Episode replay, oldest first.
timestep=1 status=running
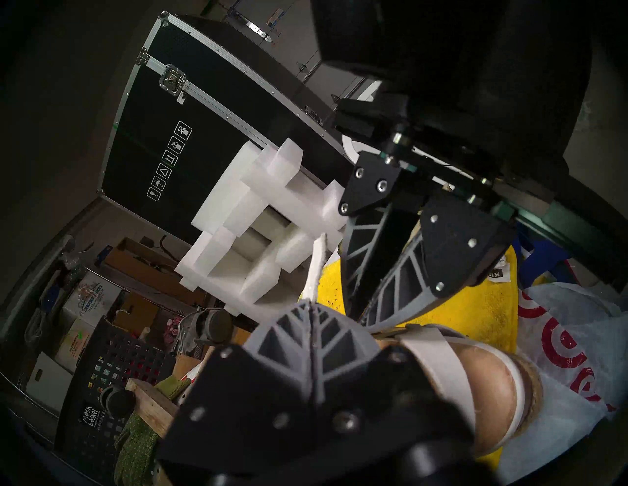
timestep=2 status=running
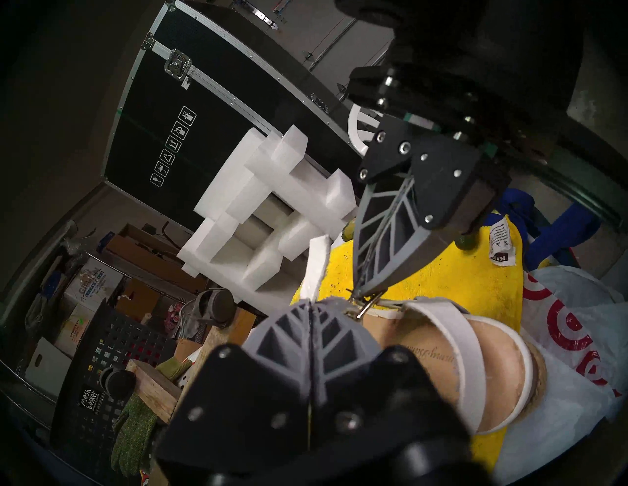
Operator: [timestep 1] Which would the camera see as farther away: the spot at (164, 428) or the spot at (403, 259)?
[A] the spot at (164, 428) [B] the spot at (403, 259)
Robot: A
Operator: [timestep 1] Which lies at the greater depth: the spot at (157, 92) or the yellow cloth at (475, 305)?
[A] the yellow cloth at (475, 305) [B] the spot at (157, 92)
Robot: B
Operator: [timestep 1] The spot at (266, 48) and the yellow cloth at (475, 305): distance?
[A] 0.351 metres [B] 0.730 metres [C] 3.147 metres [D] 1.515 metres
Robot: C
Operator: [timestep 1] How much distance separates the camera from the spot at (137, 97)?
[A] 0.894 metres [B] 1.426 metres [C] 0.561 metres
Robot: A
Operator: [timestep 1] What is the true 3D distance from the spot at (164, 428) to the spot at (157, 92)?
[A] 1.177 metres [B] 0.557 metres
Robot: A
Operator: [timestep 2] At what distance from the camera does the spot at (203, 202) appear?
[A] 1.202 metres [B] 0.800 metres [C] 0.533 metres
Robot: A
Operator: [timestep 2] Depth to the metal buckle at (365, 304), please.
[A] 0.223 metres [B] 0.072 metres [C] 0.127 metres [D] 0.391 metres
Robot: C
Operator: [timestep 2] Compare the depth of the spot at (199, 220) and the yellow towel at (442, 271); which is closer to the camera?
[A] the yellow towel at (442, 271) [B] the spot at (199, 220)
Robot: A
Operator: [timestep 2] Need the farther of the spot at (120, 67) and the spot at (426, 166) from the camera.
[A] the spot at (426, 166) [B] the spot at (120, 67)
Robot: B
